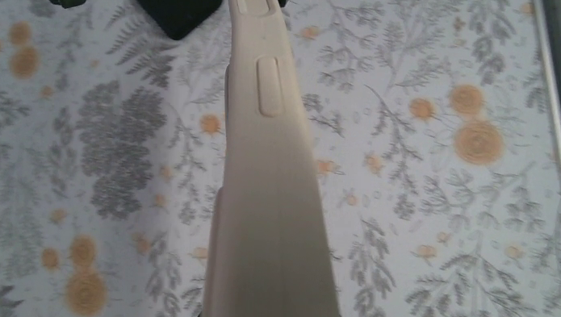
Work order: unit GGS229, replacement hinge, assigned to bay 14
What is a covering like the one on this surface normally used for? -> Protecting or decorating a surface
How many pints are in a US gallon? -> There are 8 US pints in a US gallon.
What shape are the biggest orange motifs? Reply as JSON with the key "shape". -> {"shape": "round"}
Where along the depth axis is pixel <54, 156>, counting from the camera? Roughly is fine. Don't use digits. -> three hundred seventy-one millimetres
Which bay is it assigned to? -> It is assigned to bay 14.
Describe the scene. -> A long beige plastic part runs down the middle of the view, above a pale surface printed with grey plants and orange spots. Part of a dark slab with rounded corners shows at the top, left of centre.
